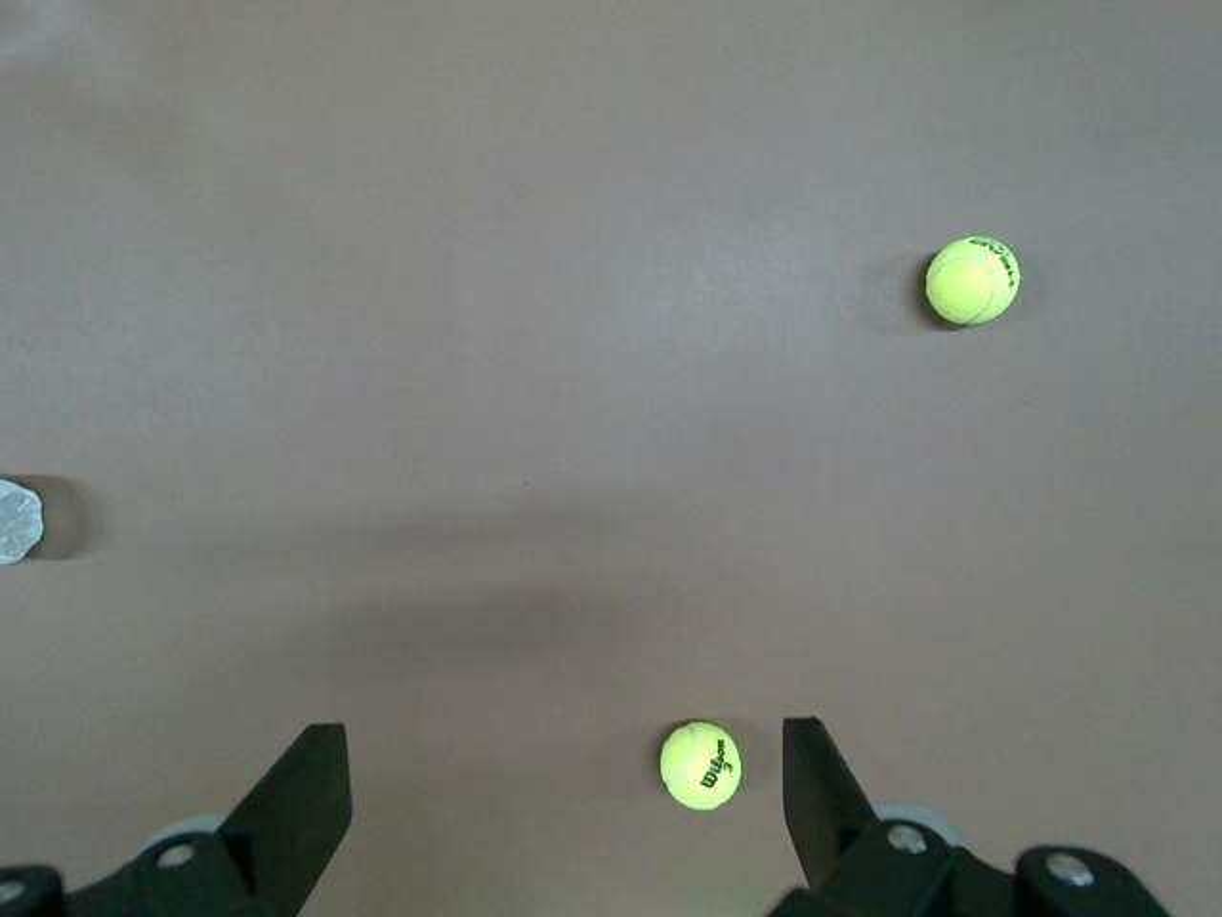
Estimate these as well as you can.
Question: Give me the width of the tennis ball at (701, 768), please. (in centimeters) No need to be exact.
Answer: 7

